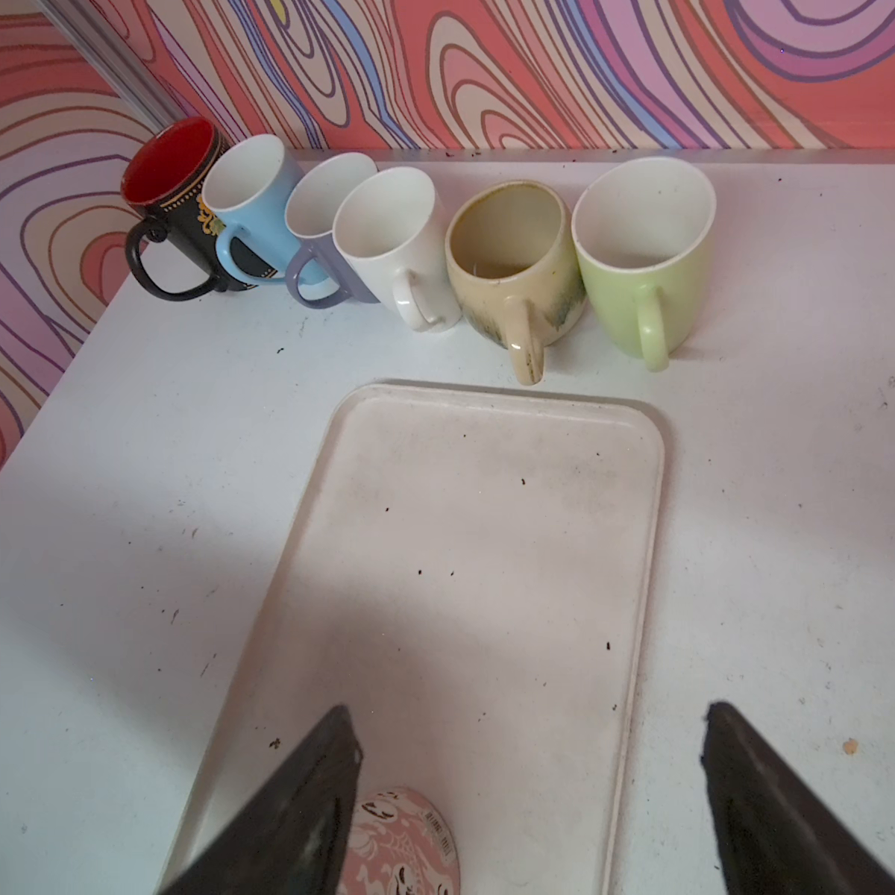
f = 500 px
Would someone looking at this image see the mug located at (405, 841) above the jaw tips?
no
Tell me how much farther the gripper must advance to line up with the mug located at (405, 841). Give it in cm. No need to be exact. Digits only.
8
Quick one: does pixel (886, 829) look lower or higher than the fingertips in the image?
lower
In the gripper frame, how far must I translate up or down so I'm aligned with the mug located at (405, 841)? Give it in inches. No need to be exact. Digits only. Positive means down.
8
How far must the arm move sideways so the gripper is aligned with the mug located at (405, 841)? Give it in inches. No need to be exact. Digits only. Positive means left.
2
